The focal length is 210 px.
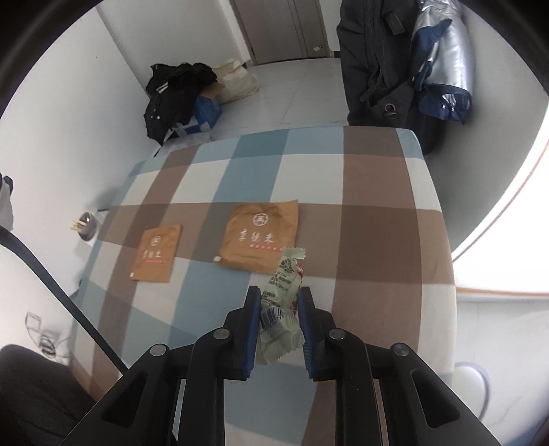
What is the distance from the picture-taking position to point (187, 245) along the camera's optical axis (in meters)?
0.190

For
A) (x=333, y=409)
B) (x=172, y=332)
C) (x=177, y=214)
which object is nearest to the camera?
(x=333, y=409)

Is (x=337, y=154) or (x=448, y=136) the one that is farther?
(x=448, y=136)

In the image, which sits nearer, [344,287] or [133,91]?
[344,287]

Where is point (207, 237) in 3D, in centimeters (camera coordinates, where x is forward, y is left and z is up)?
(18.9, 6.8, 0.0)

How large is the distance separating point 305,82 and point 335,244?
61.65 inches

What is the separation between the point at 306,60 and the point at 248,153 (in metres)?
2.144

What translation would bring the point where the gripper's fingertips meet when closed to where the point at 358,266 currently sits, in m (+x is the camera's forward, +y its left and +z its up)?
(0.013, -0.054, 0.017)

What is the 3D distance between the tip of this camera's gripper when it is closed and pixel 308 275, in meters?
0.029

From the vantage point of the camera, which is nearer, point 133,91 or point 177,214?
point 177,214

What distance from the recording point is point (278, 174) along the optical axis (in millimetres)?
202

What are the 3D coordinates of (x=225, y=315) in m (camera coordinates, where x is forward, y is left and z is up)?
(0.150, 0.042, -0.059)

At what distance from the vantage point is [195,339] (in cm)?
14.6

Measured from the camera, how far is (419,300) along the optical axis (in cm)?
11.7

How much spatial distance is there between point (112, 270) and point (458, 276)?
21.89 inches

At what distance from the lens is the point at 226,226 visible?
18.8 cm

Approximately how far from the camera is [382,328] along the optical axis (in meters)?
0.118

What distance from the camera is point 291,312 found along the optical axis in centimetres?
11.0

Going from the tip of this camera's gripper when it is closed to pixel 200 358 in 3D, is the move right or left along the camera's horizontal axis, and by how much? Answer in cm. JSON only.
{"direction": "left", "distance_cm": 2.9}

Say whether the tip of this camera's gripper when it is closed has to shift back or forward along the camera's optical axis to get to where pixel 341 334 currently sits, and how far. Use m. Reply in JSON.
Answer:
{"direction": "back", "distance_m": 0.053}

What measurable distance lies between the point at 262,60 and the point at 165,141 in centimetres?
164.3

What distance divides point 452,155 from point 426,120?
0.067 metres

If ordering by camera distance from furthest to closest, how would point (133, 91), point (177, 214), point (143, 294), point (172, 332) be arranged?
point (133, 91)
point (177, 214)
point (143, 294)
point (172, 332)

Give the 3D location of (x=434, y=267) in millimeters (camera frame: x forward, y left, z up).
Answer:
(123, -112, -21)

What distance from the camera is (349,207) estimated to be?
0.166 metres

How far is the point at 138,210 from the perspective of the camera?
241mm

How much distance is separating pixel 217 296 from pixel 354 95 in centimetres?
33.2
